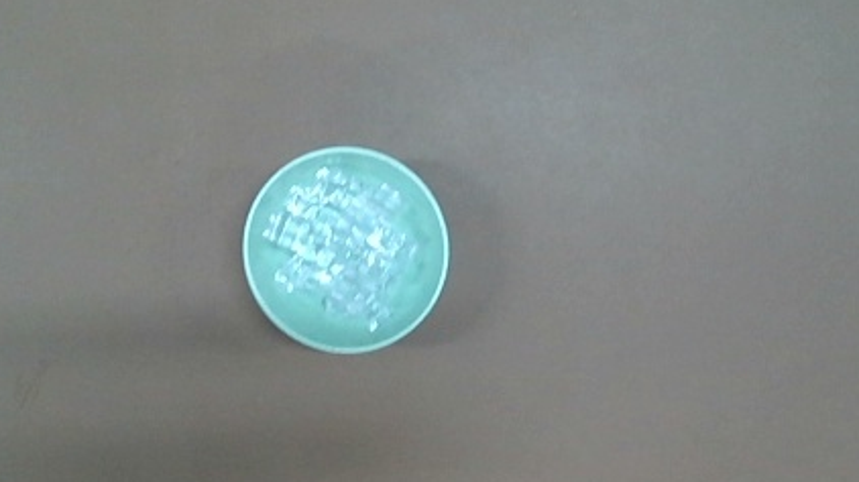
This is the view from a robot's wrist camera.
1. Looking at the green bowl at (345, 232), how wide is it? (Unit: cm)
13.7cm
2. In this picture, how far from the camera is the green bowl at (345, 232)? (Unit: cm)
54.2cm
